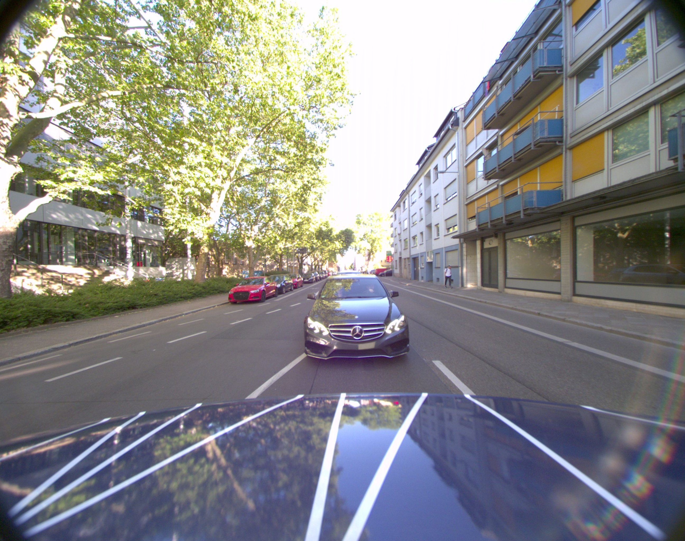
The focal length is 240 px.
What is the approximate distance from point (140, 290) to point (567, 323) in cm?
1698

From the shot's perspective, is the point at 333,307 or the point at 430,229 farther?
the point at 430,229

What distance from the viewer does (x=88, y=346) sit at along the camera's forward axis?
6177 millimetres

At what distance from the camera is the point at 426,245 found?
26.5 m

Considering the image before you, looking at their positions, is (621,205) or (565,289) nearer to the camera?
(621,205)

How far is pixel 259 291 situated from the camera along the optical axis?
1271 cm

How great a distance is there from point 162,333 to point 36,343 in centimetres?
262

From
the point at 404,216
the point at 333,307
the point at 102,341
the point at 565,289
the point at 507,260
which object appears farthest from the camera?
the point at 404,216

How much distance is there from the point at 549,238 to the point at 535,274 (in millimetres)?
2227

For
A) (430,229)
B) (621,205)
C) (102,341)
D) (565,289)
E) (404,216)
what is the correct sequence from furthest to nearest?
1. (404,216)
2. (430,229)
3. (565,289)
4. (621,205)
5. (102,341)

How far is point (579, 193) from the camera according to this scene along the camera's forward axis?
903cm

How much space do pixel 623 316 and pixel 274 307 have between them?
12816 mm

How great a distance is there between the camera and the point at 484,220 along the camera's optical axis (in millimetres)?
12664

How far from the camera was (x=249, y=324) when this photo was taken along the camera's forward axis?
808 cm

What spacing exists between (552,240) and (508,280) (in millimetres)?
3409

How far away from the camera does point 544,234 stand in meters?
10.7

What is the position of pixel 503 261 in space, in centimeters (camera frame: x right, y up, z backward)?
(886, 63, -1337)

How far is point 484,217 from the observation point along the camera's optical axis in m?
12.6

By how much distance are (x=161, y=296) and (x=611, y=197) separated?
17.5m

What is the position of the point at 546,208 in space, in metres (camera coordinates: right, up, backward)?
(7.98, 2.56, -9.49)

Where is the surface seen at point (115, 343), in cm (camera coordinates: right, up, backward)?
(-603, -186, -635)

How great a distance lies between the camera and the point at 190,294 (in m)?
13.4

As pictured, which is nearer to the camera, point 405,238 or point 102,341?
point 102,341
